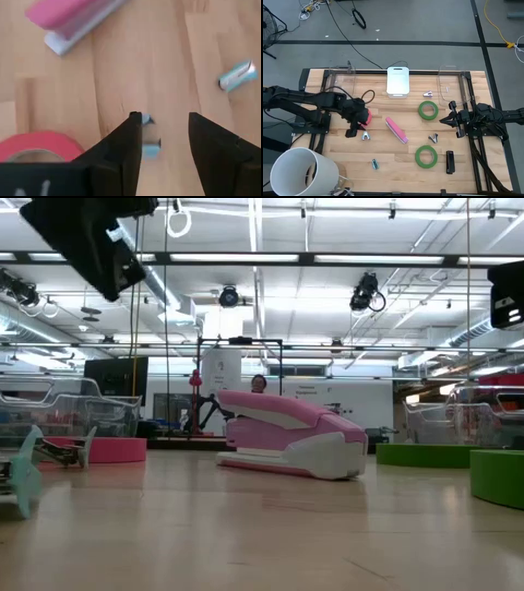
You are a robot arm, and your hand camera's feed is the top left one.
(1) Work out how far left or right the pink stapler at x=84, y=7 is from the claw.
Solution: left 7.7 cm
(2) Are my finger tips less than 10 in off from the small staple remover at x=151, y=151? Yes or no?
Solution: yes
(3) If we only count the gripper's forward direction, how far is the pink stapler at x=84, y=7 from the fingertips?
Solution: 13.3 cm
